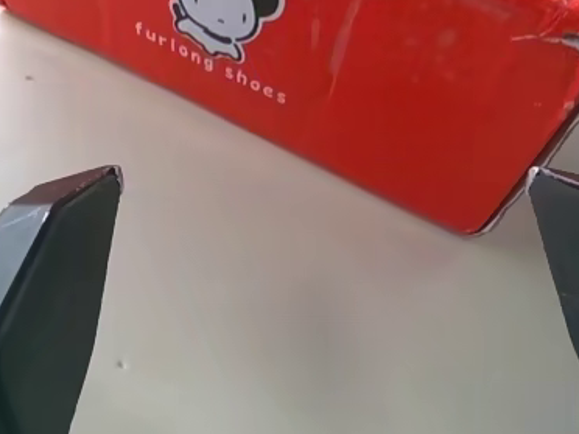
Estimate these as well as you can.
3D dist the spot at pixel (341, 212) to the spot at pixel (318, 408): 5.7 centimeters
closer one (the spot at pixel (327, 21), the spot at pixel (128, 31)): The spot at pixel (327, 21)
spatial distance the spot at pixel (128, 31) to the spot at pixel (554, 67): 11.8 centimeters
the spot at pixel (0, 374) vs the spot at pixel (117, 109) closest: The spot at pixel (0, 374)
depth of the spot at pixel (318, 408): 14.3 centimeters
